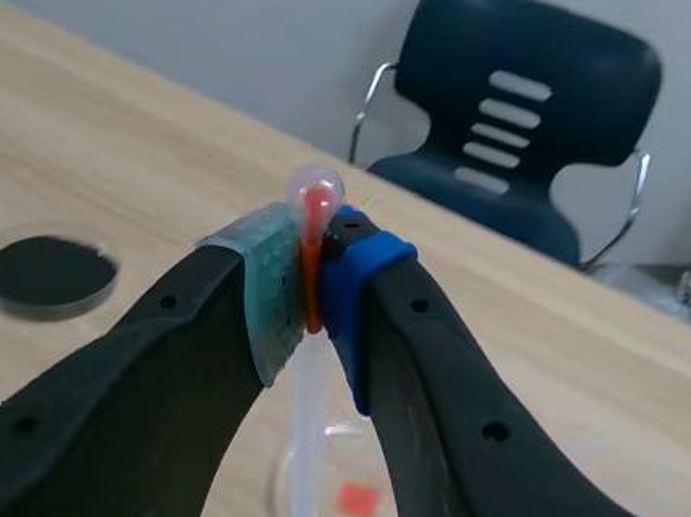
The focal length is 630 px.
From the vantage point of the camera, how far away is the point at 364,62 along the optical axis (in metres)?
1.234

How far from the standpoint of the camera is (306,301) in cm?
12.2

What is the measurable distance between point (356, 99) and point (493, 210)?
36.0cm

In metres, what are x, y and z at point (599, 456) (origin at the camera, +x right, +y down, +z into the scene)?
(0.170, 0.132, 0.420)

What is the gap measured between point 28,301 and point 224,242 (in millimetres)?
361

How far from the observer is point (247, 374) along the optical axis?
0.105 meters

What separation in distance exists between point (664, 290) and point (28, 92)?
173.3 centimetres

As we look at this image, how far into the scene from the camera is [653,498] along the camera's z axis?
40.2 centimetres

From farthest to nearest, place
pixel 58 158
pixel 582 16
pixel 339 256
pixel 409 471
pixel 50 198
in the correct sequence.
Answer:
pixel 582 16 → pixel 58 158 → pixel 50 198 → pixel 339 256 → pixel 409 471

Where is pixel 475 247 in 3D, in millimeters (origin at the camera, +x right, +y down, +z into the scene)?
(119, -11, 573)

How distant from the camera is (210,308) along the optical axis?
0.291 ft

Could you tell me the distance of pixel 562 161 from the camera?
1.176 metres

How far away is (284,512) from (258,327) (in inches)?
10.54

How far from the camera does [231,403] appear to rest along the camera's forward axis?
0.100m

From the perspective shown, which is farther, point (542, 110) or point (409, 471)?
point (542, 110)

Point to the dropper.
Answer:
(306, 432)

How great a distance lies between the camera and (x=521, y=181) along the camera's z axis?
4.076ft

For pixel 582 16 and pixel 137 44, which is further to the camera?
pixel 137 44
